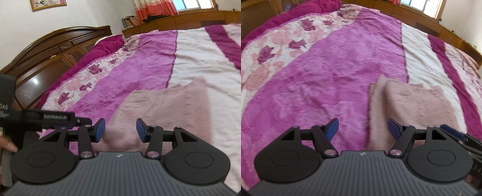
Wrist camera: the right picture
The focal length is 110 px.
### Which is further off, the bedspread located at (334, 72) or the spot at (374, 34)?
spot at (374, 34)

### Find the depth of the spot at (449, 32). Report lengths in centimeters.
162

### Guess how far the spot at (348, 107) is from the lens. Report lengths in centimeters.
25

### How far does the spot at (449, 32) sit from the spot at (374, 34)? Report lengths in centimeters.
225

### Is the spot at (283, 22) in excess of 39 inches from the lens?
no

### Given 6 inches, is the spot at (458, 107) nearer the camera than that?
no

